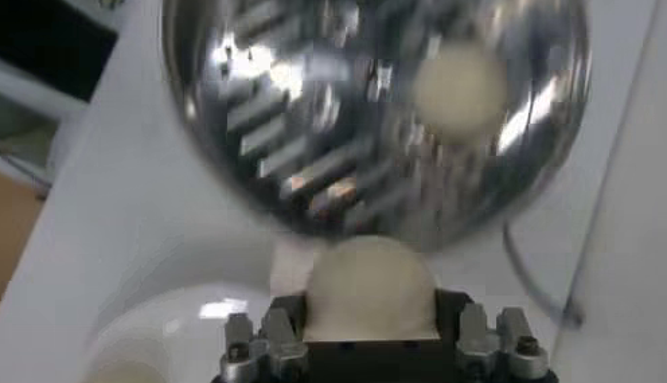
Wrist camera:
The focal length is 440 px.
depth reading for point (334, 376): 148 mm.
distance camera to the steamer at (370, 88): 373 mm.
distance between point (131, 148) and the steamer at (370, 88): 286 mm.
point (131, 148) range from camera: 501 mm.
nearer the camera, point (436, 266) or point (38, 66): Point (436, 266).
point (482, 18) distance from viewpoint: 367 mm.
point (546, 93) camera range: 336 mm.
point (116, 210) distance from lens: 492 mm.
